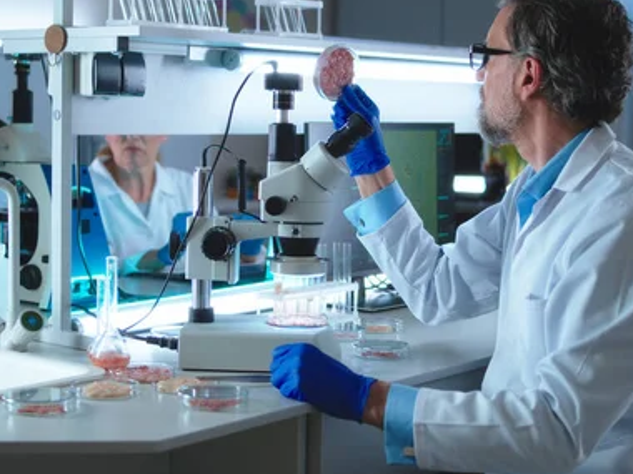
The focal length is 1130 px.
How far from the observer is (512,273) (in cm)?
191

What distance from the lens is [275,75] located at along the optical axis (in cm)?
199

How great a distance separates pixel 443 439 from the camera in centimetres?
163

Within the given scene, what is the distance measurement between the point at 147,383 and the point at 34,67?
245 centimetres

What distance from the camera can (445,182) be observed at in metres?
3.01

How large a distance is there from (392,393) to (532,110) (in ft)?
1.83

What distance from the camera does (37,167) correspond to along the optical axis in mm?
2232

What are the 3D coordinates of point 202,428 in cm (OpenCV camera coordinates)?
(-16, 26, 155)

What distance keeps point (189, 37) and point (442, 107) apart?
1.41 meters

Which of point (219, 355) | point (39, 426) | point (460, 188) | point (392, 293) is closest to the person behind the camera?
point (39, 426)

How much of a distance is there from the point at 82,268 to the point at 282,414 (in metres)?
0.90

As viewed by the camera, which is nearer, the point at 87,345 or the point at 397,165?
the point at 87,345

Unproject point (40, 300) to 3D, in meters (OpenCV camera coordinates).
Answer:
(-0.55, 0.13, 2.23)

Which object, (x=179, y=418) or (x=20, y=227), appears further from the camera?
(x=20, y=227)

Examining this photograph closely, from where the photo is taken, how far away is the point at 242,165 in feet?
6.64

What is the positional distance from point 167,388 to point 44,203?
65cm

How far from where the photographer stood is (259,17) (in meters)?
2.48

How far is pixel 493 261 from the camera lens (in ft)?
7.05

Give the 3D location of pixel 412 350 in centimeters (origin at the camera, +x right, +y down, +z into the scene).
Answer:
(18, 22, 219)

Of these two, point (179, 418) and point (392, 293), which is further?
point (392, 293)

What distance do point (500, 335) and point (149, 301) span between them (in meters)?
0.88

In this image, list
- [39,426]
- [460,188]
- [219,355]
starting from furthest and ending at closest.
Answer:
[460,188] > [219,355] > [39,426]

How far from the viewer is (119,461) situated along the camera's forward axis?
2.15 meters
